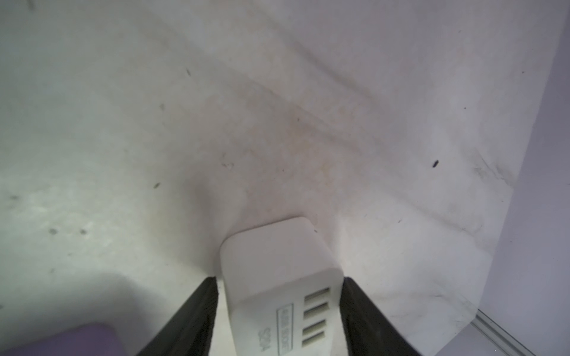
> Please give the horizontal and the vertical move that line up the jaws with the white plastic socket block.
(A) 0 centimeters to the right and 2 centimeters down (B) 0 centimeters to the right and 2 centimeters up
(B)
